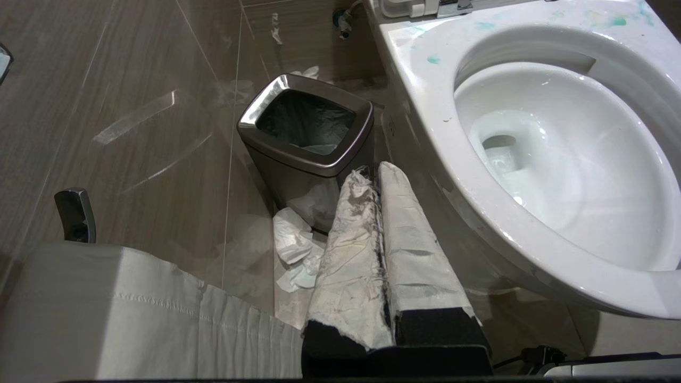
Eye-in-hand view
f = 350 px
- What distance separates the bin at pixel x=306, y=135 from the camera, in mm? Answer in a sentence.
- The range from the camera to the bin at pixel x=306, y=135 is 781 mm.
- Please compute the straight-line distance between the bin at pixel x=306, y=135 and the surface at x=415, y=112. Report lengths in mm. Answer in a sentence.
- The segment joining the bin at pixel x=306, y=135 and the surface at x=415, y=112 has a length of 350 mm.
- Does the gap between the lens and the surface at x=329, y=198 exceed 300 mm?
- yep
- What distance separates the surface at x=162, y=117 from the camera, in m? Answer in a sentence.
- The distance between the lens and the surface at x=162, y=117 is 0.420 m.
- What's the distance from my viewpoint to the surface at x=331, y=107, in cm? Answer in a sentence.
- The camera is separated from the surface at x=331, y=107 by 70.1 cm.
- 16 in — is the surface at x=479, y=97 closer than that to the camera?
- nope
